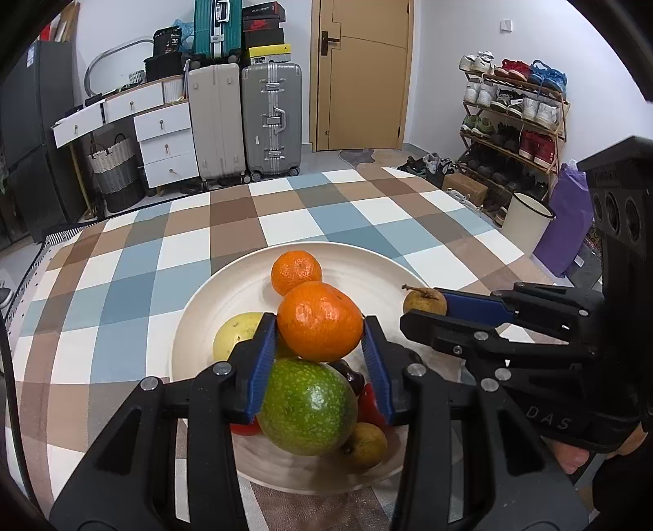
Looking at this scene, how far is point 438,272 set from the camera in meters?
0.24

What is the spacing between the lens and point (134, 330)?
173mm

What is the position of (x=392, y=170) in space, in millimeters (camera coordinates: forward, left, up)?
(467, -145, 171)

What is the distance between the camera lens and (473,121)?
1.18m

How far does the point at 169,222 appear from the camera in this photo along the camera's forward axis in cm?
30.6

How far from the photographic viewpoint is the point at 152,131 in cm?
106.8

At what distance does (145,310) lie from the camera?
0.19 metres

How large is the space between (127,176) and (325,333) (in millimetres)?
1710

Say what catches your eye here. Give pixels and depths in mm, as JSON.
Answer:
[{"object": "white plate", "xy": [212, 298], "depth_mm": 185}, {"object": "shoe rack", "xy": [514, 119], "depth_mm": 875}, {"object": "small brown fruit", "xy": [365, 445], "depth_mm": 97}, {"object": "yellow fruit", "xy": [237, 333], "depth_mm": 127}, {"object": "green mottled fruit", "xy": [306, 407], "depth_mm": 88}, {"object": "checked tablecloth", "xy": [135, 262], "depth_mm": 242}]

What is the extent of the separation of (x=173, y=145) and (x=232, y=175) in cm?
43.0

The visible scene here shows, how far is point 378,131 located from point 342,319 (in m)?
2.35

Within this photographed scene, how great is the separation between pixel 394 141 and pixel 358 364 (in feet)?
8.08

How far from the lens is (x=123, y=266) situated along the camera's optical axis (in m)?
0.23

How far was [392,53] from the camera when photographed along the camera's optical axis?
1.59m

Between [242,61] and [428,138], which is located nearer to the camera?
[242,61]

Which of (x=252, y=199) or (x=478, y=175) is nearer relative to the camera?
(x=252, y=199)

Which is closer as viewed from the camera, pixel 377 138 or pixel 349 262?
pixel 349 262

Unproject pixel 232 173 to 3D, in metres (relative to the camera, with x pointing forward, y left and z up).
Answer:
(1.438, 0.539, 0.508)
